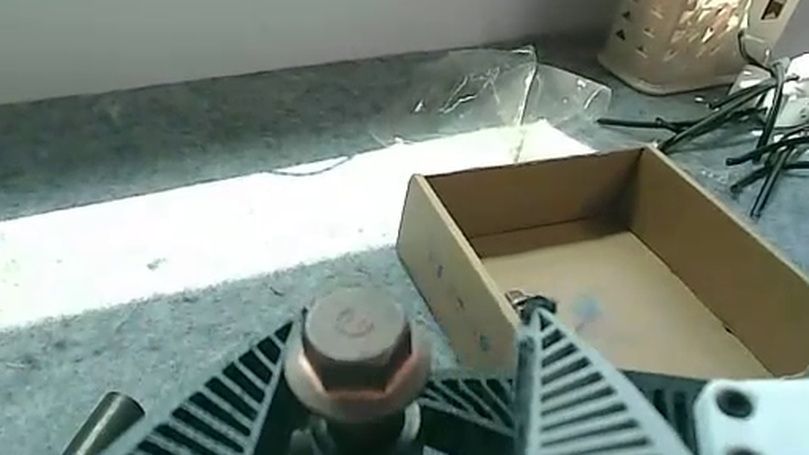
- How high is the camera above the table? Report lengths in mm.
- Approximately 247 mm.
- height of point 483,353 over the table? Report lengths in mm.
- Approximately 21 mm.
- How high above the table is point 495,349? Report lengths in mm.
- Approximately 31 mm.
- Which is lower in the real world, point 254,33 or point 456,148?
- Point 456,148.
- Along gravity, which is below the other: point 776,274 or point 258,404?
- Point 776,274.
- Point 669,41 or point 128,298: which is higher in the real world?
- Point 669,41.
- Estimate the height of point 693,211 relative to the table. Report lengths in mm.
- Approximately 40 mm.
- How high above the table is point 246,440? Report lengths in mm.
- Approximately 159 mm.
